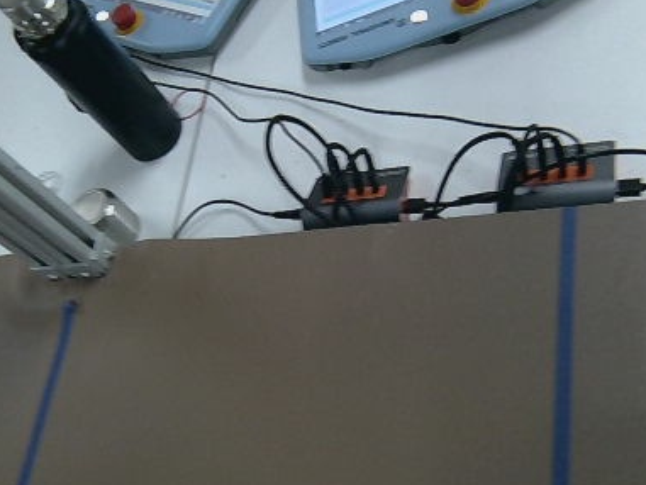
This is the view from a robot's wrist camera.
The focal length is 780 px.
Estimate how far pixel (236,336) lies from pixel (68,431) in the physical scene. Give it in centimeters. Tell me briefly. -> Somewhere around 14.9 centimetres.
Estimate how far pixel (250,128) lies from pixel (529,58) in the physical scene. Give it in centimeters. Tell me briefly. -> Somewhere around 28.6 centimetres.
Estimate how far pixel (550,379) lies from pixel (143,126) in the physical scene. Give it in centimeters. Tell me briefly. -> Somewhere around 51.7 centimetres.
